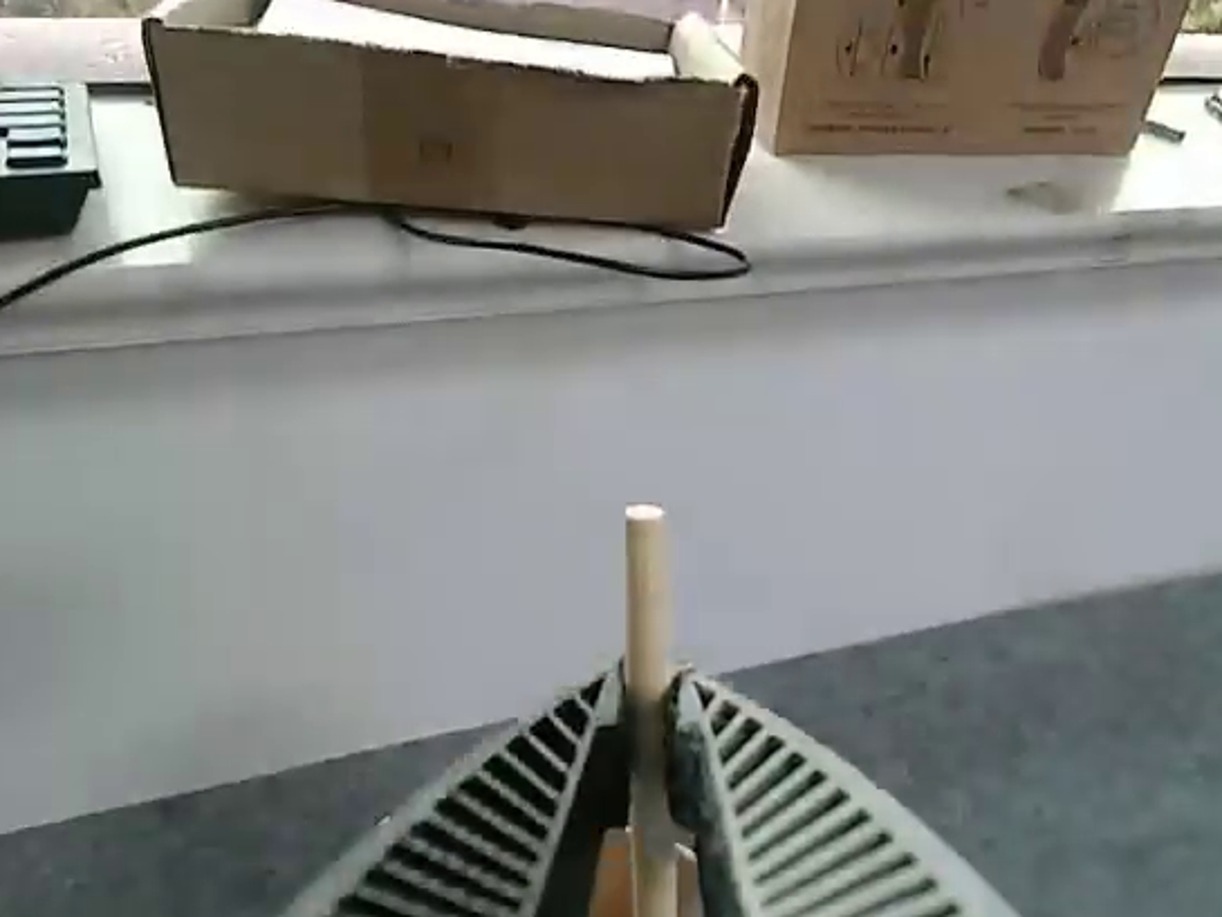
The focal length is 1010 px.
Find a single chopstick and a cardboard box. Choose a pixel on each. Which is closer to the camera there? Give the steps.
Single chopstick: at (646, 588), depth ≈ 13.2 cm
Cardboard box: at (440, 115), depth ≈ 33.6 cm
Comparison: 13.2 < 33.6
Answer: single chopstick
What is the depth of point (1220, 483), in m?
0.621
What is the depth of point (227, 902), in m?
0.432
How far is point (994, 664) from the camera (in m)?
0.580
